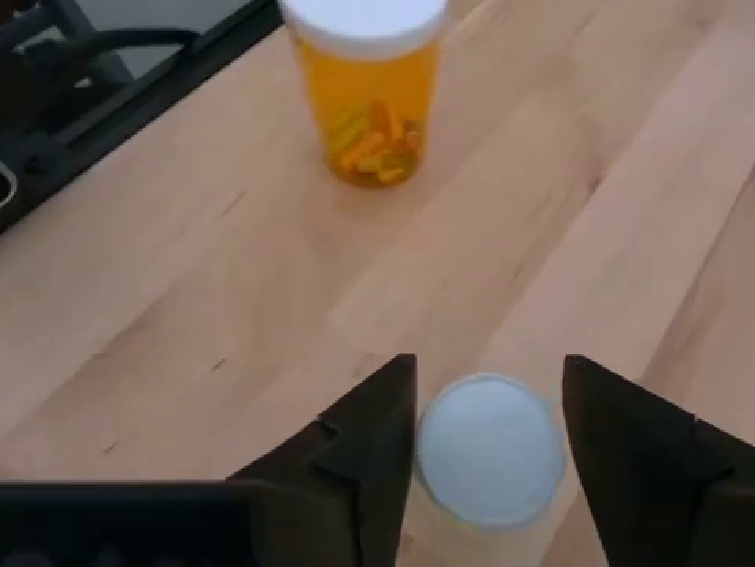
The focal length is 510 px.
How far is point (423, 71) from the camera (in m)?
0.145
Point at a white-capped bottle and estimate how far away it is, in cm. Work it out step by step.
Pixel: (491, 449)
Edges: (489, 375), (489, 528)
Apparent size = 528 - 375 = 153 px
Physical size: about 2.6 cm
Depth = focal length * physical size / apparent size = 510 * 2.6 / 153 = 8.7 cm
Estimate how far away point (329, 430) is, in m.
0.069
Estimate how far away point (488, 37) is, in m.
0.221
